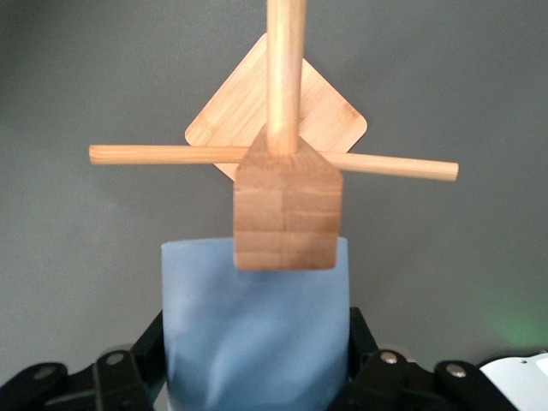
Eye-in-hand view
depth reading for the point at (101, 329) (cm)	47.6
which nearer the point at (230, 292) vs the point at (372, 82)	point at (230, 292)
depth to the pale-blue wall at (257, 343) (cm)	11.3
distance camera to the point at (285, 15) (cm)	8.1
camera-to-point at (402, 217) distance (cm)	44.3
